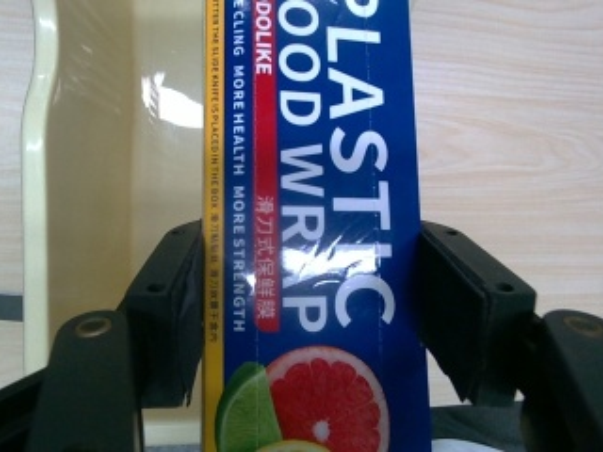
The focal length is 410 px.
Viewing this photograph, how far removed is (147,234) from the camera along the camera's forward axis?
1.038ft

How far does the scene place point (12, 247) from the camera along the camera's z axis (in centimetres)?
30.1

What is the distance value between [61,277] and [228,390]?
140 millimetres

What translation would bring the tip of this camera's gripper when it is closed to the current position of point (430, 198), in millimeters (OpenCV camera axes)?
(113, -32, 259)

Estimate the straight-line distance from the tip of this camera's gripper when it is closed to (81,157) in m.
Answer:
0.155

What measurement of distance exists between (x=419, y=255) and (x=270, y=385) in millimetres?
45

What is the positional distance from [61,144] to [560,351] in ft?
0.647

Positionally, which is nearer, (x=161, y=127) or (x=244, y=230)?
(x=244, y=230)

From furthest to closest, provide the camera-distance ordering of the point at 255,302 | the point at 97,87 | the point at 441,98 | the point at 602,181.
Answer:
1. the point at 602,181
2. the point at 441,98
3. the point at 97,87
4. the point at 255,302

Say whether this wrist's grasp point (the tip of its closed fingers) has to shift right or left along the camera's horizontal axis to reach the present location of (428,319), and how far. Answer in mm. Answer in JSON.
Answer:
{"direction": "right", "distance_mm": 28}

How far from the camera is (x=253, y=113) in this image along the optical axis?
95 mm

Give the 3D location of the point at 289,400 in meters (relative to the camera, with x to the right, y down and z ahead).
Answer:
(-0.003, 0.037, 0.086)

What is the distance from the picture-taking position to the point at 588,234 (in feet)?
1.367

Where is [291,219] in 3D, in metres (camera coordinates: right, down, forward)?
(-0.003, -0.001, 0.093)

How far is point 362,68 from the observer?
104mm

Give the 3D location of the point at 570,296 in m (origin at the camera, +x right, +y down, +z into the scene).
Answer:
(0.263, 0.070, 0.422)

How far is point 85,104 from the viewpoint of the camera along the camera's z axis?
20.9 cm

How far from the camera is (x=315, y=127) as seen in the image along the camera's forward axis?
0.097 metres

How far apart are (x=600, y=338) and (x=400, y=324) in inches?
1.46

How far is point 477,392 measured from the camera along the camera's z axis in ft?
0.257

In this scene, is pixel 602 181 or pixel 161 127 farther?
pixel 602 181

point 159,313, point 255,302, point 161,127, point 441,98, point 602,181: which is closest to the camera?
point 159,313

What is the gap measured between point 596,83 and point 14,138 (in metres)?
0.502

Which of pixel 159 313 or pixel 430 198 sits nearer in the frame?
pixel 159 313

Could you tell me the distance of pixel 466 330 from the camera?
0.080m

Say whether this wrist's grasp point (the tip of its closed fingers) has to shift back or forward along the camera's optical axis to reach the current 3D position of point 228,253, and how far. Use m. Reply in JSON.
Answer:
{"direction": "back", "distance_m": 0.024}

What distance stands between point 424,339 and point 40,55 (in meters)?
0.190
